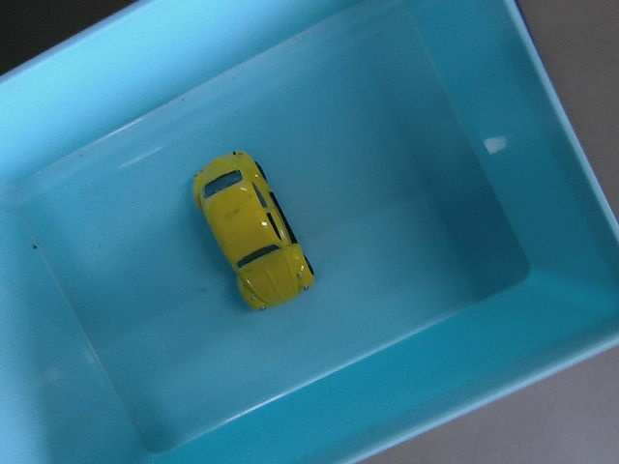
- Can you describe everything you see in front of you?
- I'm looking down into a light blue rectangular plastic container with a yellow toy car lying inside it. Apart from the car, the container looks empty. It sits on a greyish surface, and there is a dark area in the top left corner.
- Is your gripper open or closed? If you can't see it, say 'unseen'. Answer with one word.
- Unseen
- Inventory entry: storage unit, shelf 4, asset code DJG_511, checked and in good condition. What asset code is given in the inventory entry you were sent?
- The asset code in the entry is DJG_511.
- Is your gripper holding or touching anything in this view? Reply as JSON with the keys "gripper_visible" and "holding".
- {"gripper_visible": false, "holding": null}
- Camera-wise, the point at column 124, row 371 or the bin at column 580, row 242, which is closer?
- Of the point at column 124, row 371 and the bin at column 580, row 242, the shallower in depth is the bin at column 580, row 242.
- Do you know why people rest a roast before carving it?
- Resting a roast lets its juices settle, so less of them run out when it is carved.
